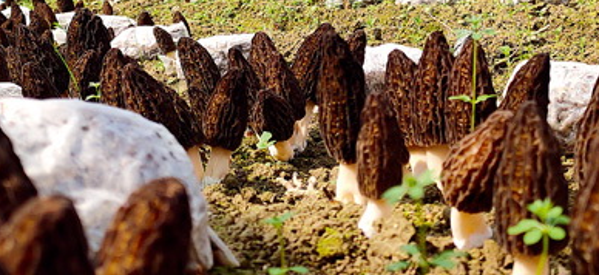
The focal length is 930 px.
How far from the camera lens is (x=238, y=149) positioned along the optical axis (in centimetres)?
347

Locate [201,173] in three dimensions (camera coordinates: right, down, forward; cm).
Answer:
(-33, 12, 318)

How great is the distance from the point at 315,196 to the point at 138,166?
1040mm

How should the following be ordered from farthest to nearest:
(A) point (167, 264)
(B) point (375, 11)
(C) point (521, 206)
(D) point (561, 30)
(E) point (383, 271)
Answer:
1. (B) point (375, 11)
2. (D) point (561, 30)
3. (E) point (383, 271)
4. (C) point (521, 206)
5. (A) point (167, 264)

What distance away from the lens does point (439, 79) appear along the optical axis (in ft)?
9.29

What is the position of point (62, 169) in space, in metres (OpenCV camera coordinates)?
(-0.51, 0.07, 1.99)

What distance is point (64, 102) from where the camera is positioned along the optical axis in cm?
218

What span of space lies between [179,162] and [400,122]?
1008 millimetres

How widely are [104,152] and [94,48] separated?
2548mm

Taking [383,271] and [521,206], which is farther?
[383,271]

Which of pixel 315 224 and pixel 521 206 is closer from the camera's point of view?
pixel 521 206

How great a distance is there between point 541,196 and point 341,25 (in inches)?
194

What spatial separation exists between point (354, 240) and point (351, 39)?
1.45m

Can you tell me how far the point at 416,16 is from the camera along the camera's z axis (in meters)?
6.70

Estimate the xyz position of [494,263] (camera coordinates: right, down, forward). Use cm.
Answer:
(48, 31, 234)

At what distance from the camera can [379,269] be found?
7.80 ft

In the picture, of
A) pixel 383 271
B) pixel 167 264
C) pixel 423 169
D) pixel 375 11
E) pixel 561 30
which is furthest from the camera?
pixel 375 11

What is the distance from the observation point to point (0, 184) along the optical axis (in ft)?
5.34

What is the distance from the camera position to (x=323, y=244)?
8.29ft

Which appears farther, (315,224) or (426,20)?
(426,20)

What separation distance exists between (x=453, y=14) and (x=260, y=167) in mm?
3680

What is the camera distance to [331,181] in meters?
3.18

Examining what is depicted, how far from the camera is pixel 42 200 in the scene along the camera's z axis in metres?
1.33
